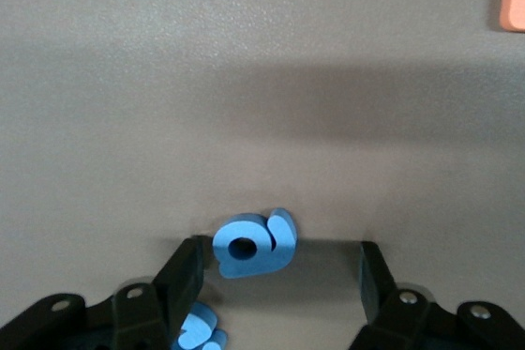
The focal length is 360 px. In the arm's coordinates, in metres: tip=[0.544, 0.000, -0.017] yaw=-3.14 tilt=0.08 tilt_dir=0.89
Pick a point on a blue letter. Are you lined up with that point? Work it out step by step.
Blue letter: pixel (256, 241)
Where the gripper would land: (280, 266)
Gap right in the picture: about -0.007 m
Gap up in the picture: about 0.021 m
Picture right, in the arm's axes = (cos(yaw), sin(yaw)) = (cos(-3.14), sin(-3.14)) = (-1.000, -0.002)
Picture up, in the arm's axes = (-sin(yaw), cos(yaw)) = (0.002, -1.000)
Move = gap right * picture right + gap up * picture up = -0.007 * (-1.000, -0.002) + 0.021 * (0.002, -1.000) = (0.007, -0.021) m
Target = tip + move = (0.544, 0.000) + (0.007, -0.021) = (0.551, -0.021) m
Length of the move = sqrt(0.007^2 + (-0.021)^2) = 0.022 m
Lined up (within 0.02 m)? 0.022 >= 0.02, so no
